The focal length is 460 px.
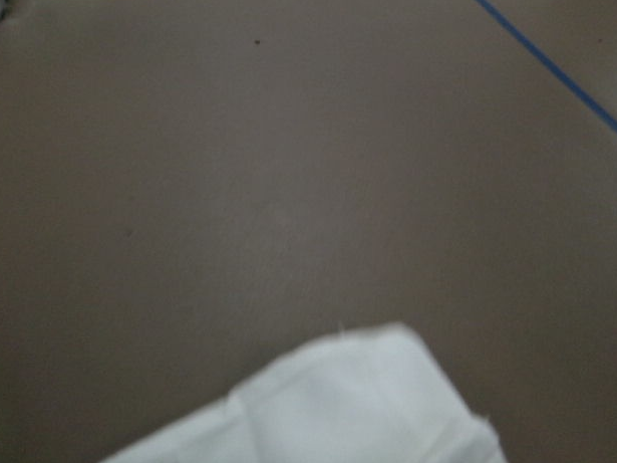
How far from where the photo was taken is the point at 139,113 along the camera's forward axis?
0.273 meters

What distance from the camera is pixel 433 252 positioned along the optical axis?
23.8 cm

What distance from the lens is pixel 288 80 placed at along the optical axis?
0.309 metres

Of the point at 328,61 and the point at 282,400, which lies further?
the point at 328,61

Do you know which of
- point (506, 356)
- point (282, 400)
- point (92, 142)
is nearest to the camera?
point (282, 400)

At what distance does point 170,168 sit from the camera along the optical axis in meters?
0.250

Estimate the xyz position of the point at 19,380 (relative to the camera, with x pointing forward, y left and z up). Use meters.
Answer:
(0.177, 0.110, -0.057)

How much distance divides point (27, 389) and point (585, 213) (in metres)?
0.292

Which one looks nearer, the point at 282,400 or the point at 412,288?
the point at 282,400

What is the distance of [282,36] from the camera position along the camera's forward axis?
13.38 inches

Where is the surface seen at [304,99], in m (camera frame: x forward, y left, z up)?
(0.299, 0.003, 0.085)

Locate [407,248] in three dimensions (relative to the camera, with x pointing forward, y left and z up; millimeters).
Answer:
(238, -51, -9)

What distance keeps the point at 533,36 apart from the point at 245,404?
37.5cm

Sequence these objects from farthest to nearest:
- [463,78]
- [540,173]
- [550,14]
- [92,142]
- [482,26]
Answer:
[550,14] → [482,26] → [463,78] → [540,173] → [92,142]

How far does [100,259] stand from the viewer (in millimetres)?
212

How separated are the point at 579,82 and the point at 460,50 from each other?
93 mm

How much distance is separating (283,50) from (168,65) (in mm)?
81

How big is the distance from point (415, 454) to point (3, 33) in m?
0.343

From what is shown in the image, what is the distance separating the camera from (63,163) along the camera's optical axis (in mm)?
243

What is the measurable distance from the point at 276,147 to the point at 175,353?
0.132m

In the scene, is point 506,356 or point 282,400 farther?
point 506,356

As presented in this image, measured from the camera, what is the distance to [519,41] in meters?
0.378

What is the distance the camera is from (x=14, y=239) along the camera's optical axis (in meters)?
0.213
